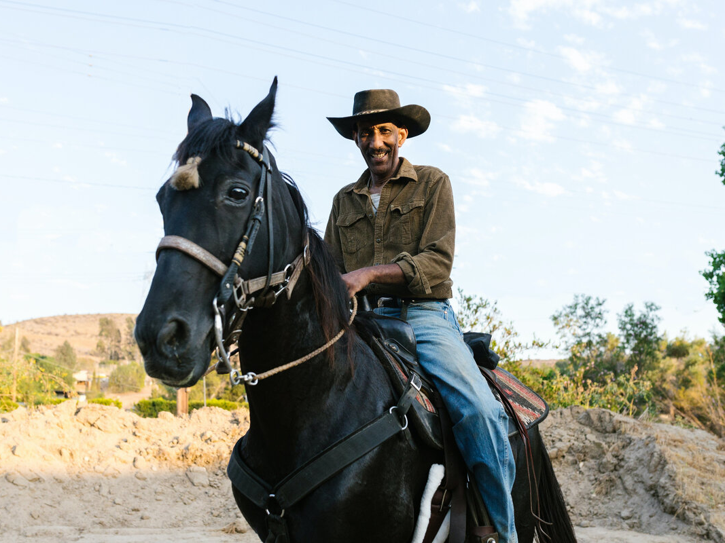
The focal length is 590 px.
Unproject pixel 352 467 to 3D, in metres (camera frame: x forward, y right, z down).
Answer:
(2.35, -0.04, 0.79)

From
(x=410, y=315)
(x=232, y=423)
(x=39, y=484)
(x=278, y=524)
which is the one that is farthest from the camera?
(x=232, y=423)

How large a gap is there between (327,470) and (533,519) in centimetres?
200

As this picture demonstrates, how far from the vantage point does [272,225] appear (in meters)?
2.18

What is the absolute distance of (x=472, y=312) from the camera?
447 inches

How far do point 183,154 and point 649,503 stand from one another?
884 cm

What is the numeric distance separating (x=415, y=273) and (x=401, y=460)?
94 cm

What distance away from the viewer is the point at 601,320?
26.5 metres

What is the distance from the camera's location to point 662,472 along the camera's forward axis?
866cm

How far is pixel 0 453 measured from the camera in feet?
30.1

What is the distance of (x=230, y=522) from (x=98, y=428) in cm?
361

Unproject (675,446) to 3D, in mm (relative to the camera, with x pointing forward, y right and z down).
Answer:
(9511, 4981, 2802)

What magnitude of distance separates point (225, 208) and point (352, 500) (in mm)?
1249

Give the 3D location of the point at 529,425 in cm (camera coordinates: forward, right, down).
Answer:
(361, 102, 94)

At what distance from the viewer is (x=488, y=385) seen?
347 cm

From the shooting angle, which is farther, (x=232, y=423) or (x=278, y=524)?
(x=232, y=423)

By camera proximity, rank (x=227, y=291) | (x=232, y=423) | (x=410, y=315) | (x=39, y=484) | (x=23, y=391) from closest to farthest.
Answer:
(x=227, y=291) < (x=410, y=315) < (x=39, y=484) < (x=232, y=423) < (x=23, y=391)

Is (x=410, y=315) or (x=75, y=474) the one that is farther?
(x=75, y=474)

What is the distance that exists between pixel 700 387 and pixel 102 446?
12299 millimetres

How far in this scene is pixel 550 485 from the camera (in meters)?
3.94

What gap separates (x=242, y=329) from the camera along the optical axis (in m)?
2.28

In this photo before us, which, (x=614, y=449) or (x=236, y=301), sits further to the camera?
(x=614, y=449)

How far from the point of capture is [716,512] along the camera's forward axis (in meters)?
7.72
